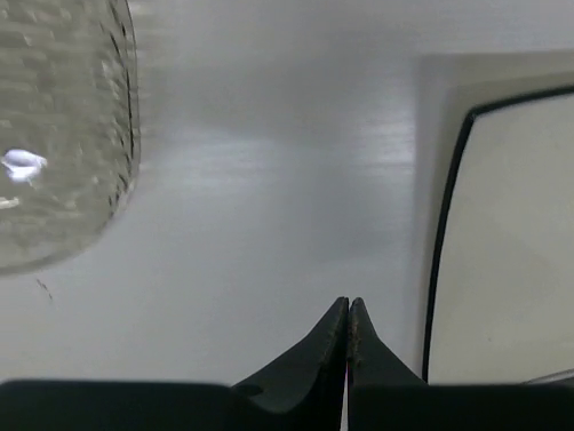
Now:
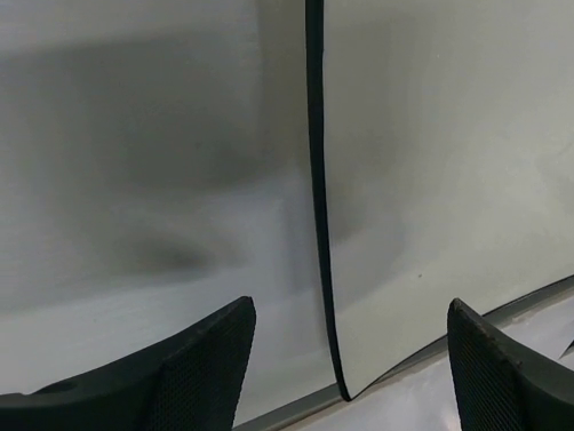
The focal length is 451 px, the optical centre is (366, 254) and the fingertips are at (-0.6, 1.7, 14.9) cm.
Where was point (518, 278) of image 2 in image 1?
[570, 351]
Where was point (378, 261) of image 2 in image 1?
[464, 324]
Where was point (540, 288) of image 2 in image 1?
out of view
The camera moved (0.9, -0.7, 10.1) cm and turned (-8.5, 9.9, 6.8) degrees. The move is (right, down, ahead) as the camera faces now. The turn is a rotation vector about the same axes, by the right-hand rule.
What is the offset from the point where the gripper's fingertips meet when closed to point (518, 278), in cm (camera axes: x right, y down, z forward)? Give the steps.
Match in image 1: (570, 351)
Lens distortion: small, but the shift is too small to rely on once the turn is undone
Estimated depth: about 28.0 cm
Right of the camera = (x - centre x) * depth / focal length = (518 - 366) * 28.0 / 451 = 9.4 cm
Down from the camera = (y - centre y) * depth / focal length = (278 - 254) * 28.0 / 451 = 1.5 cm
From the fingertips = (right, down, depth) - fingertips = (9.4, 1.5, 28.0) - (-0.6, 1.7, 14.9) = (10.0, -0.2, 13.1) cm
Between the fingers? no
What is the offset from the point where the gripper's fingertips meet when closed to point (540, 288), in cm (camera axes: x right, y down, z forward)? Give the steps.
Match in image 1: out of view, so can't triangulate
Estimated depth: about 31.2 cm
Right of the camera = (x - centre x) * depth / focal length = (540 - 366) * 31.2 / 451 = 12.0 cm
Down from the camera = (y - centre y) * depth / focal length = (288 - 254) * 31.2 / 451 = 2.4 cm
From the fingertips = (right, down, depth) - fingertips = (12.0, 2.4, 31.2) - (-0.6, 1.7, 14.9) = (12.6, 0.7, 16.3) cm
Between the fingers? no
